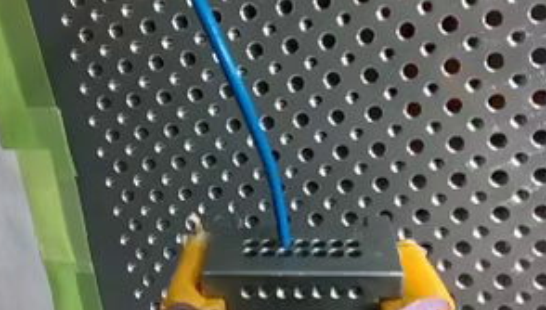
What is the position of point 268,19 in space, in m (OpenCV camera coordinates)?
(-0.002, -0.071, 0.297)

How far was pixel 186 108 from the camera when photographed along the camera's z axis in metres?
0.329

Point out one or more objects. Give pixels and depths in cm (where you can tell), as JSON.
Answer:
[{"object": "blue cable", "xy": [242, 97]}, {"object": "grey connector", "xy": [301, 264], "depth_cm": 11.1}]

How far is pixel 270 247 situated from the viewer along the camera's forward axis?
11.7 centimetres

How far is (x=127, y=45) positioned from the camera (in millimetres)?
325

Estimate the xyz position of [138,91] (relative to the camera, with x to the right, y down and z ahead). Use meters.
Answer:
(-0.079, -0.037, 0.332)

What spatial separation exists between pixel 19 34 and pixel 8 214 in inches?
5.02

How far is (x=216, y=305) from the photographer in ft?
0.367

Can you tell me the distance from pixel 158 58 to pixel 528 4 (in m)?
0.196

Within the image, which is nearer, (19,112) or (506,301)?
(506,301)

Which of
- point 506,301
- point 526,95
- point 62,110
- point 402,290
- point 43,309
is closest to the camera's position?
point 402,290

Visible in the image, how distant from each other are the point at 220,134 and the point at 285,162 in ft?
0.136

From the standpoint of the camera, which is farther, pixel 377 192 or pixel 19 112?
pixel 19 112

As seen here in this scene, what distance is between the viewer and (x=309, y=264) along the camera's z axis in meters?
0.111

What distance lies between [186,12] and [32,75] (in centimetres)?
11.2

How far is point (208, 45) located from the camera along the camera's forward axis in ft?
1.018

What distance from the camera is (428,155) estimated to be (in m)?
0.294

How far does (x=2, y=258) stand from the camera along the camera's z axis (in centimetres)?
41.1
